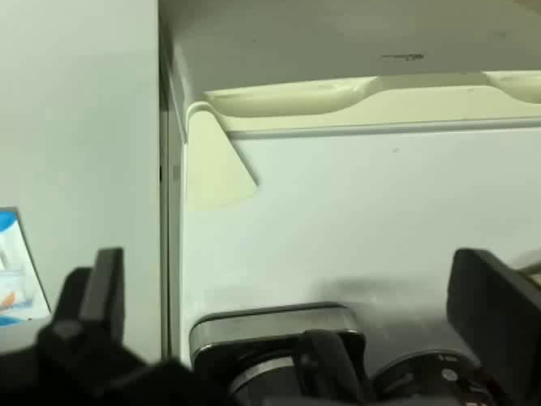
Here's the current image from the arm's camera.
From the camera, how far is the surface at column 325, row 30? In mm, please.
The camera is 739 millimeters from the surface at column 325, row 30.
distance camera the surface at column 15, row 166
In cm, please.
Approximately 71.7 centimeters.
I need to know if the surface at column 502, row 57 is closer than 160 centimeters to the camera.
yes
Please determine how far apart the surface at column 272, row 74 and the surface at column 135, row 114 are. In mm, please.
Just about 191 millimeters.
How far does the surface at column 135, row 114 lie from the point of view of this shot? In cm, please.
Around 71.3 centimeters.
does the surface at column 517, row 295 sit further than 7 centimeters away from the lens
yes
